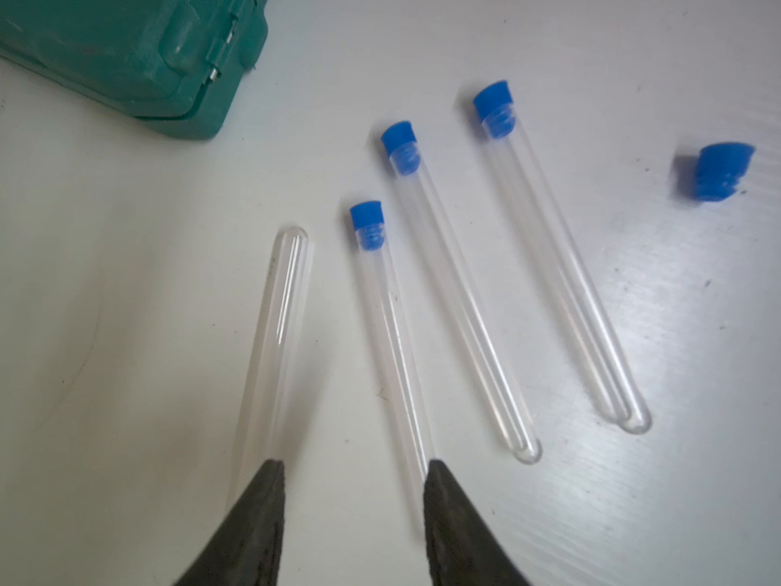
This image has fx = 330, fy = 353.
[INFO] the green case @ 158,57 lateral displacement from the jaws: 81 mm left.
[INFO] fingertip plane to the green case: 99 mm.
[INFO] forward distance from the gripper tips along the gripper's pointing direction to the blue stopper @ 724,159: 89 mm.
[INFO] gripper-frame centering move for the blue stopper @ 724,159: 161 mm right / 72 mm up.
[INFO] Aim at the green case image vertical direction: Up.
